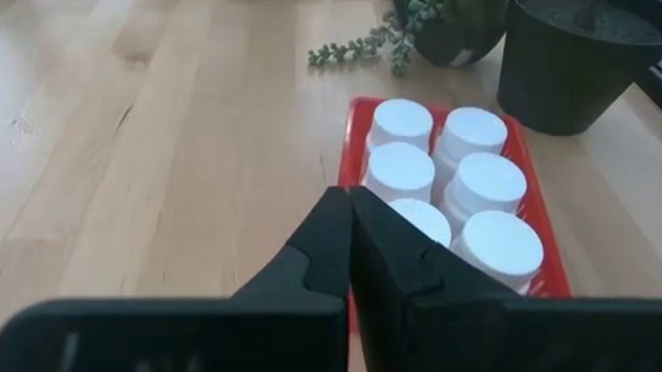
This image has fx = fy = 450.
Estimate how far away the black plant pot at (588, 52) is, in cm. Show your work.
True size ≈ 10.0 cm
Edges: (506, 21), (633, 81)
Apparent size = √((633 - 506)² + (81 - 21)²) = 140 px
Depth = focal length · true size / apparent size = 450 · 10.0 / 140 = 32.1 cm
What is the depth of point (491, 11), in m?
0.379
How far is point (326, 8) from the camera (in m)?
0.533
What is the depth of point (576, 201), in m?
0.321
